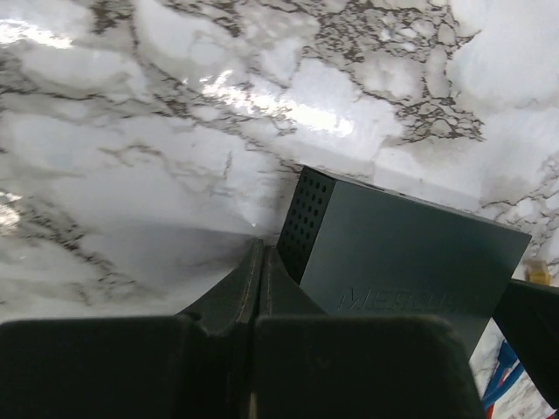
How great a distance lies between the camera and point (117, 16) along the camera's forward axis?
102 mm

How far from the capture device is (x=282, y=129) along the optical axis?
0.138 m

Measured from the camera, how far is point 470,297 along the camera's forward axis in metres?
0.193

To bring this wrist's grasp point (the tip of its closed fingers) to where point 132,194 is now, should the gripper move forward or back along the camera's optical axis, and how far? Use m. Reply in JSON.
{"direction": "back", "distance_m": 0.028}

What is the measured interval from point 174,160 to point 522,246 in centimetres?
20.2

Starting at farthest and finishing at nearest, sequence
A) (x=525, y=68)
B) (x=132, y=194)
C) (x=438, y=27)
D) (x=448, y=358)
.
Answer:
(x=525, y=68), (x=438, y=27), (x=132, y=194), (x=448, y=358)

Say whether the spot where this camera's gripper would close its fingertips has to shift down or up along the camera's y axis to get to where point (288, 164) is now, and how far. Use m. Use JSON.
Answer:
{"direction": "up", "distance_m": 0.039}

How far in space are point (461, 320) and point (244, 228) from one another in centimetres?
14.2

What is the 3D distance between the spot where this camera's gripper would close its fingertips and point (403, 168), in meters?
0.085

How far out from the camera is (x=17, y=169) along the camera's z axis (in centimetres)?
10.4

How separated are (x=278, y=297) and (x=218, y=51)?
86 mm

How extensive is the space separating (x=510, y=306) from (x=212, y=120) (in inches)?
8.30

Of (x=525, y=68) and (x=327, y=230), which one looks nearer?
(x=327, y=230)

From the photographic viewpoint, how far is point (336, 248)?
0.139m

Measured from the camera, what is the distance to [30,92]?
99 millimetres

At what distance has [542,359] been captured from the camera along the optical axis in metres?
0.194

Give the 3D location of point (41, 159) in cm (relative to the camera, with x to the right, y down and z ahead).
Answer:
(-7.5, -1.7, 10.6)

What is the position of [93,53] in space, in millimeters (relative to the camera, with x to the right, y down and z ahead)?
(-57, -48, 102)

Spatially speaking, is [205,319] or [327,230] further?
[327,230]

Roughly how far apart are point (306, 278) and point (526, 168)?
184 mm

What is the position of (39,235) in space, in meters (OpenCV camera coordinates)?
(-0.081, 0.007, 0.113)

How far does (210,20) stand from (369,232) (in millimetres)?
99

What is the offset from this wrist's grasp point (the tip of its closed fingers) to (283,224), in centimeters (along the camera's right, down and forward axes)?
(0.7, -1.4, 0.5)

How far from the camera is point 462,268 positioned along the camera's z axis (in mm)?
181

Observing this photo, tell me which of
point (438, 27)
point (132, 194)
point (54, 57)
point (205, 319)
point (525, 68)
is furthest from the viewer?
point (525, 68)

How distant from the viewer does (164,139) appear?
0.393 ft

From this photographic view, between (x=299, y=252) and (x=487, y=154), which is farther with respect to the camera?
(x=487, y=154)
